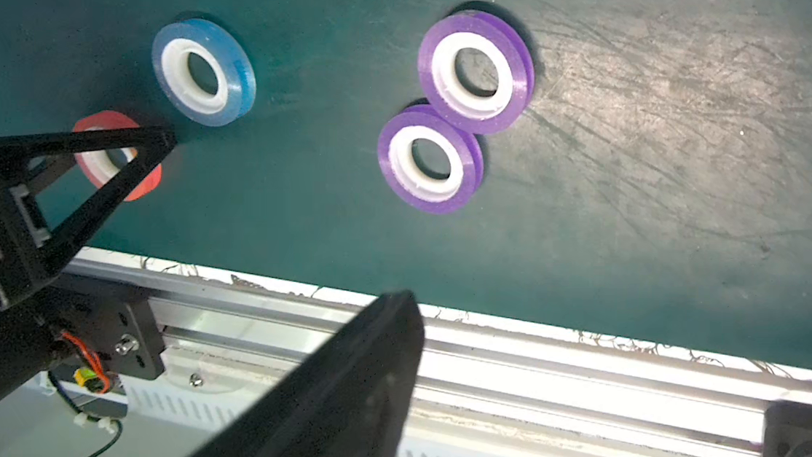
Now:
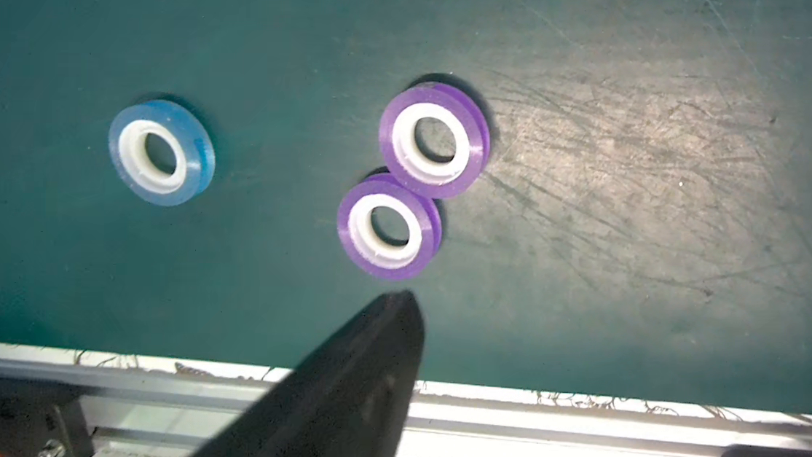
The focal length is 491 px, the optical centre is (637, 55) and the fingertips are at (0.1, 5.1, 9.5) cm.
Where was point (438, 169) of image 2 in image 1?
[479, 103]
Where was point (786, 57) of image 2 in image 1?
out of view
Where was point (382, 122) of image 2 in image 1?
[421, 51]
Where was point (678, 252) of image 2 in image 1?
[734, 205]
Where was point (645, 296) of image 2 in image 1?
[696, 247]
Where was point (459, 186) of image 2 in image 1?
[502, 123]
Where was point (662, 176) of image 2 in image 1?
[721, 123]
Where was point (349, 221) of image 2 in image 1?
[390, 151]
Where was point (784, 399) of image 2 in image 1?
out of view
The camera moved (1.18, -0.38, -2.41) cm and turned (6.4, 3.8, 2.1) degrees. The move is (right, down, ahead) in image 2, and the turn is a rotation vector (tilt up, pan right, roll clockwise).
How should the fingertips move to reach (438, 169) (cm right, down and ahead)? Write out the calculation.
Same point in image 1: (479, 103)
Lens distortion: small
Without the rotation = (479, 103) rotated by (-6.4, -3.8, -2.1) degrees = (442, 168)
Parallax in x = 442 − 438 = 4 px, too small to triangulate
Depth by eye ≈ 24.5 cm
Right of the camera ≈ -10.0 cm
Down from the camera ≈ 5.3 cm
From the fingertips = (right, down, depth) − fingertips = (-10.0, 5.3, 24.5) − (0.1, 5.1, 9.5) = (-10.1, 0.2, 15.0) cm
If I closed now, would that point be between the fingertips? no
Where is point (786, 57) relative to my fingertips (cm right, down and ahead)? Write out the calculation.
Same point in image 1: out of view, so can't triangulate
Depth by eye ≈ 21.8 cm
Right of the camera = (x − centre x) × depth / focal length = (786 − 637) × 21.8 / 491 = 6.6 cm
Down from the camera = (y − centre y) × depth / focal length = (57 − 55) × 21.8 / 491 = 0.1 cm
From the fingertips = (right, down, depth) − fingertips = (6.6, 0.1, 21.8) − (0.1, 5.1, 9.5) = (6.5, -5.0, 12.3) cm
If I closed now, would that point be between the fingertips? no
